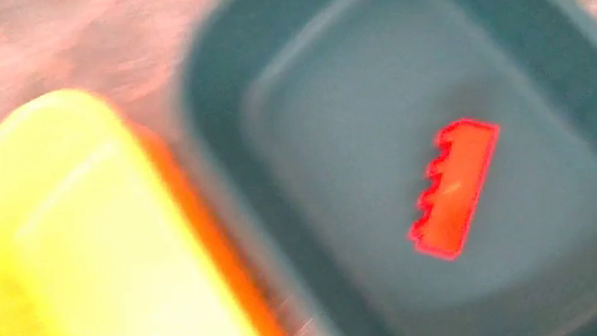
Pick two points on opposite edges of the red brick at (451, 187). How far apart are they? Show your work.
True span ~ 6.7 cm
Opposite edges: (431, 254), (472, 120)
Span in pixels = sqrt((472 - 431)**2 + (254 - 120)**2) = 140 px
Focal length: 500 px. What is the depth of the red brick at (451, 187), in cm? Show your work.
Depth = focal length * true span / span in pixels = 500 * 6.7 / 140 = 23.9 cm
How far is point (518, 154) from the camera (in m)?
0.254
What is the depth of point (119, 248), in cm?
33.4
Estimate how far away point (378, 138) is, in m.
0.278
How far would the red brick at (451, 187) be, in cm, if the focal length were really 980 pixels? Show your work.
Depth = focal length * true span / span in pixels = 980 * 6.7 / 140 = 46.9 cm
